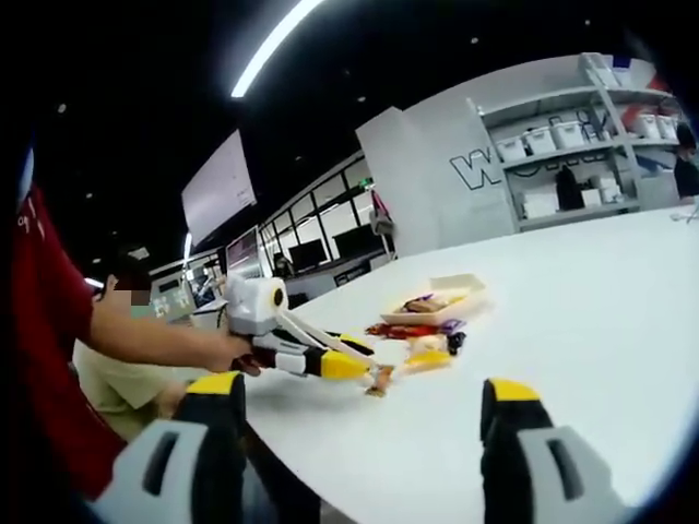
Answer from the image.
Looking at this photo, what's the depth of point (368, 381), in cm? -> about 23.7 centimetres
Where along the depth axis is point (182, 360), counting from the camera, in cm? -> about 21.7 centimetres
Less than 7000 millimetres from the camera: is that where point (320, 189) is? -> yes
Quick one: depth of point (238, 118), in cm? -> about 182.5 centimetres
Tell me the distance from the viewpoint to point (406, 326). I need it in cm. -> about 35.0 centimetres
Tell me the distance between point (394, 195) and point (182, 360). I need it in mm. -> about 2798 millimetres
